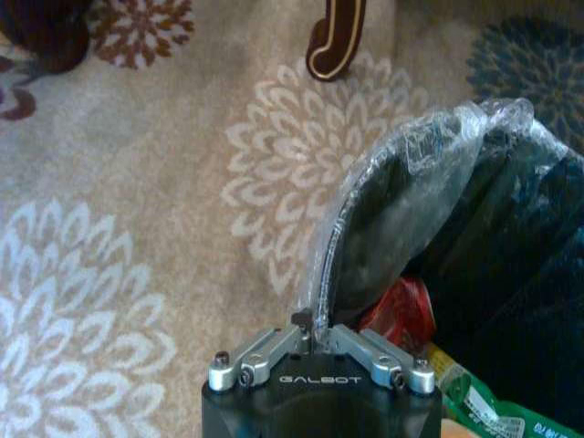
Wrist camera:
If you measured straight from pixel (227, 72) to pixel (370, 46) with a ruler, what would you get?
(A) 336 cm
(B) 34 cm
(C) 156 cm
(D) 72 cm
(B) 34 cm
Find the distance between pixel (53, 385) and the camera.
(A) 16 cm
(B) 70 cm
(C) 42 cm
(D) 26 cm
(C) 42 cm
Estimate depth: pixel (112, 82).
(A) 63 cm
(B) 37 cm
(A) 63 cm
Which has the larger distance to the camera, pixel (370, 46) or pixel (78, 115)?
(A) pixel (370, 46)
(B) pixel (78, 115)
(A) pixel (370, 46)
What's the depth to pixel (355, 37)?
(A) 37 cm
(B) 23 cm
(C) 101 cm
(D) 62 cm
(D) 62 cm
